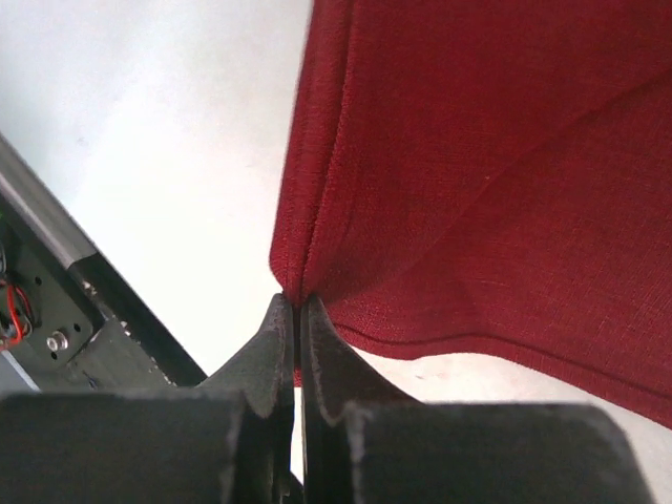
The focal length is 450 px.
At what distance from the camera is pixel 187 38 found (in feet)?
0.69

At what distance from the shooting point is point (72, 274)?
280mm

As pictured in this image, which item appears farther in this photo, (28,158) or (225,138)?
(28,158)

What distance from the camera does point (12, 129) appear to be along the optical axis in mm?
264

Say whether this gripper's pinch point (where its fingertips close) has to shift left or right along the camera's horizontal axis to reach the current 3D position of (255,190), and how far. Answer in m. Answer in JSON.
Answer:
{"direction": "left", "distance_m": 0.028}

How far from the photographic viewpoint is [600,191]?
0.502 feet

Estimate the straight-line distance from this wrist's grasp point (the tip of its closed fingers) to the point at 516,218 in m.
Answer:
0.08

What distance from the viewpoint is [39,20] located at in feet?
0.77

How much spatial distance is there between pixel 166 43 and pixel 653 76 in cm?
19.8

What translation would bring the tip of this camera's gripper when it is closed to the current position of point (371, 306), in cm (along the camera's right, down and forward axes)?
(2.8, 0.7, 5.5)

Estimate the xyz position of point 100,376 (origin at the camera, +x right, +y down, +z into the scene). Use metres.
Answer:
(-0.165, 0.087, 0.303)

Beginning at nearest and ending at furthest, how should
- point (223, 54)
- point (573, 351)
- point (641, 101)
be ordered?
point (641, 101) < point (573, 351) < point (223, 54)

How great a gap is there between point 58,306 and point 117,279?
46mm

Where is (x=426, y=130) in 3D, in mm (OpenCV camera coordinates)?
(29, -39, 148)

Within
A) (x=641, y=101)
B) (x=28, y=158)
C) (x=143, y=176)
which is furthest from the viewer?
(x=28, y=158)

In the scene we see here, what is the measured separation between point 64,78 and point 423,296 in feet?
0.74

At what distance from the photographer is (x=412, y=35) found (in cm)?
14.0

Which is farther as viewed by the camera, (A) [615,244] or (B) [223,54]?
(B) [223,54]

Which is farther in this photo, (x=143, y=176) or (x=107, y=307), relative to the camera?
(x=107, y=307)

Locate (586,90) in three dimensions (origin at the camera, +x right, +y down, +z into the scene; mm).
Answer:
(77, -50, 144)

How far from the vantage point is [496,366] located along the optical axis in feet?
0.70

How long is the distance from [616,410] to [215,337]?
0.20 m

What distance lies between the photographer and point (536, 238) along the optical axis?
16.4 cm

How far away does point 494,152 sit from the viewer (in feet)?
0.51

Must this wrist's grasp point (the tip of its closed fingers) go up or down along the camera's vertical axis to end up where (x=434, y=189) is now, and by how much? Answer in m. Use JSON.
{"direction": "up", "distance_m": 0.038}

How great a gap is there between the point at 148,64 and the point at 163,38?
0.02 metres

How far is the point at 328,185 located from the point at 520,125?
74mm
